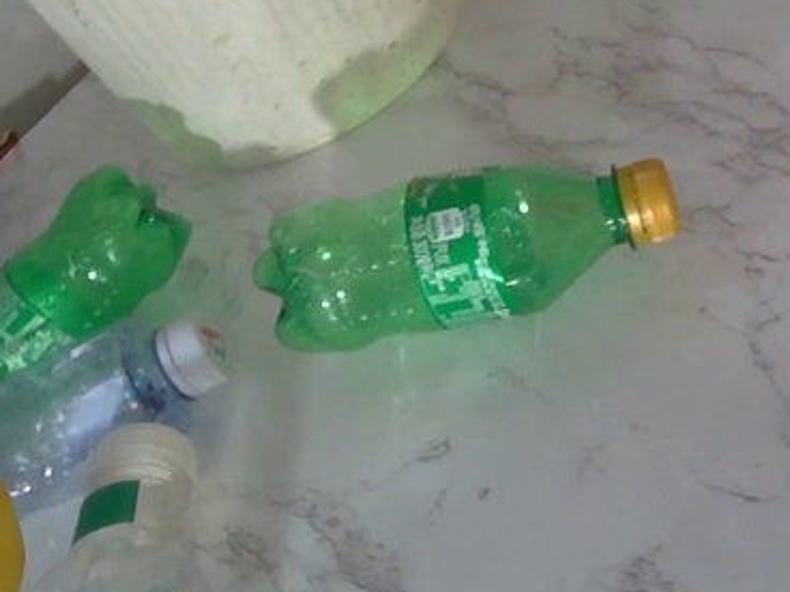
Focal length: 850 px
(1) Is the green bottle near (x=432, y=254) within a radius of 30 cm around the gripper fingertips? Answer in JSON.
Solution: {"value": true}
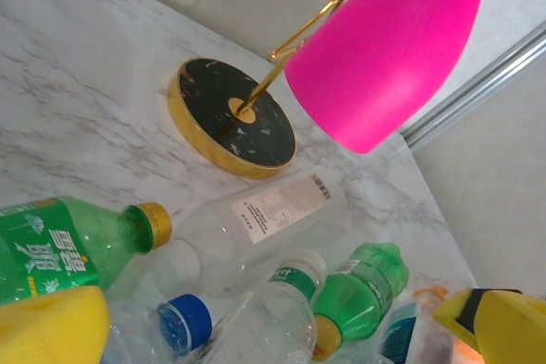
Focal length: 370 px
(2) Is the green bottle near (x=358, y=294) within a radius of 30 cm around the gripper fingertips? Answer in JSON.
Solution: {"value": true}
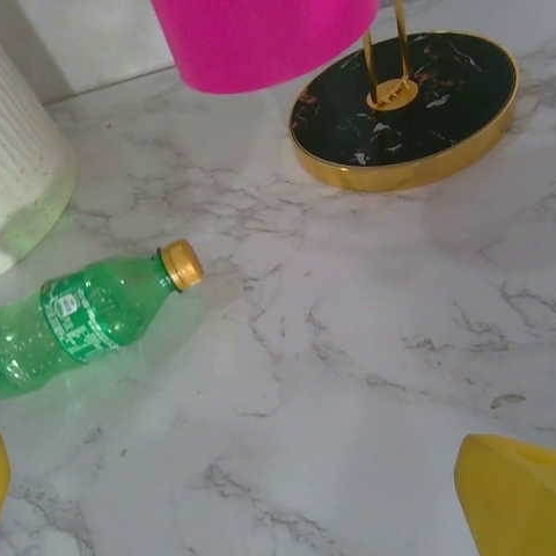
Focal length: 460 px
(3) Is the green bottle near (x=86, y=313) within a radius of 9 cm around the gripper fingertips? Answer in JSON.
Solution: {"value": false}
